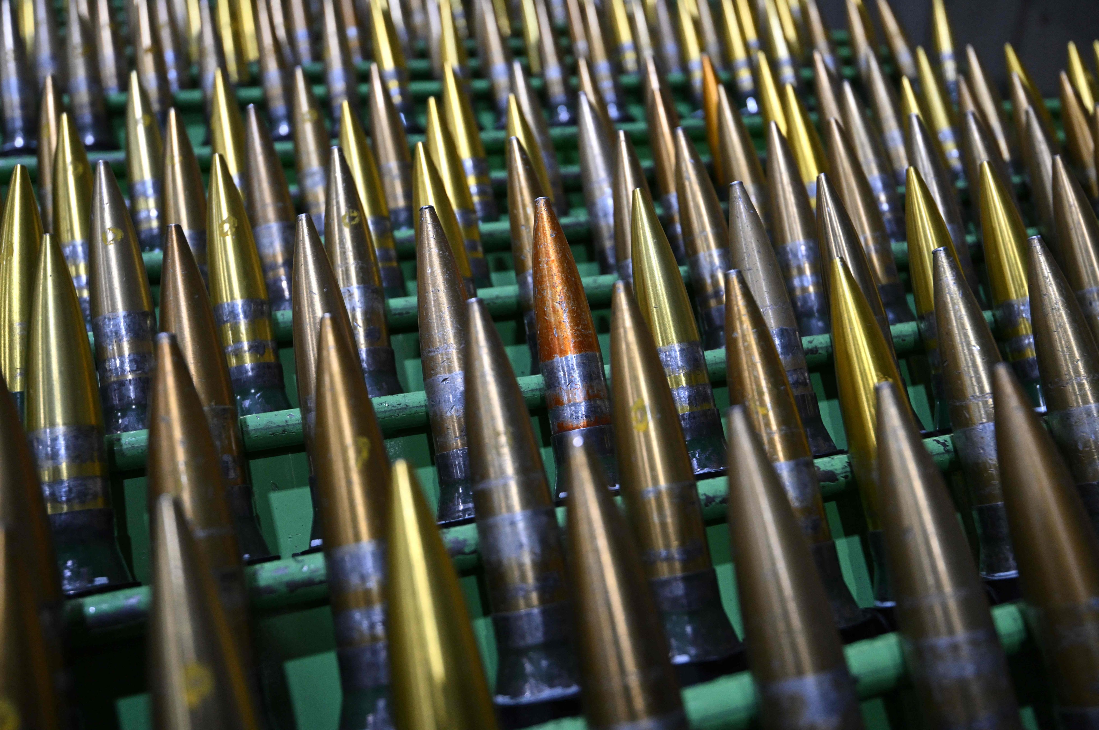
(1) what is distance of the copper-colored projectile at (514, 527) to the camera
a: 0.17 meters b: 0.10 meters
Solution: a
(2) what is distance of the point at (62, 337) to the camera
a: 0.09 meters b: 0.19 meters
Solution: b
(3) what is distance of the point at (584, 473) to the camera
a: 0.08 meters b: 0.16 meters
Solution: b
